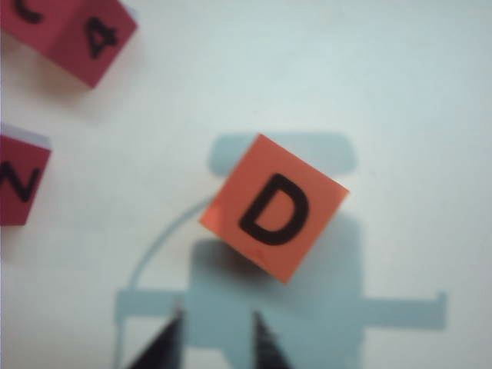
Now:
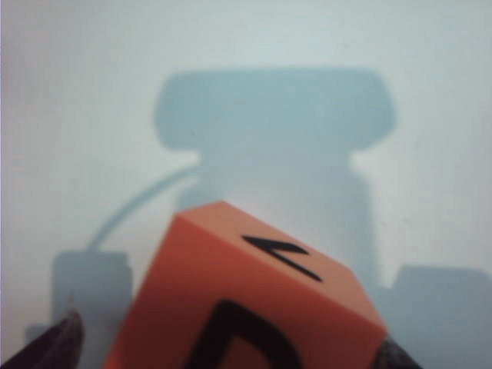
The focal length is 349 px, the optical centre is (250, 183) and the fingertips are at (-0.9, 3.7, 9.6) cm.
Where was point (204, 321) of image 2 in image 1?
[264, 182]
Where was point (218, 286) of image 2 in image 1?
[273, 166]
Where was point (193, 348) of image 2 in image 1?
[257, 195]
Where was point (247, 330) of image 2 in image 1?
[285, 187]
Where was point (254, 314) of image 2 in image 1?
[289, 180]
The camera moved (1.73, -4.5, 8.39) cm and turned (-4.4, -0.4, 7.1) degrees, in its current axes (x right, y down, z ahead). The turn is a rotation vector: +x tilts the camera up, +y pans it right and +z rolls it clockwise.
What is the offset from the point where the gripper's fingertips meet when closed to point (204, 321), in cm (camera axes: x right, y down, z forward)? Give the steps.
In image 1: (264, 182)
Lens distortion: small
Corrected for the turn = (264, 182) rotated by (4.4, 0.4, -7.1) degrees = (265, 153)
Disparity in y = 153 - 321 = -168 px
Pixels from centre = 153 - 183 = -30 px
Depth = (focal length * move down - pixels from centre * move ahead) / disparity = (349 * (-4.5) - (-30) * 8.39) / (-168) = (-1570.5 - (-251.7)) / (-168) = -1318.8 / (-168) = 7.8 cm
Right of the camera = (x - centre x) * depth / focal length = (204 - 250) * 7.8 / 349 = -1.0 cm
Down from the camera = (y - centre y) * depth / focal length = (321 - 183) * 7.8 / 349 = 3.1 cm
Offset = (right, down, depth) - fingertips = (-1.0, 3.1, 7.8) - (-0.9, 3.7, 9.6) = (-0.1, -0.6, -1.8) cm
Is that point where the fingertips would close? maybe
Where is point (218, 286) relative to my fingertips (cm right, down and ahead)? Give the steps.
In image 1: (273, 166)
Lens distortion: small
Corrected for the turn = (273, 166) rotated by (4.4, 0.4, -7.1) degrees = (272, 136)
Disparity in y = 136 - 286 = -150 px
Pixels from centre = 136 - 183 = -47 px
Depth = (focal length * move down - pixels from centre * move ahead) / disparity = (349 * (-4.5) - (-47) * 8.39) / (-150) = (-1570.5 - (-394.33)) / (-150) = -1176.17 / (-150) = 7.8 cm
Right of the camera = (x - centre x) * depth / focal length = (218 - 250) * 7.8 / 349 = -0.7 cm
Down from the camera = (y - centre y) * depth / focal length = (286 - 183) * 7.8 / 349 = 2.3 cm
Offset = (right, down, depth) - fingertips = (-0.7, 2.3, 7.8) - (-0.9, 3.7, 9.6) = (0.2, -1.4, -1.8) cm
Is that point where the fingertips would close? no
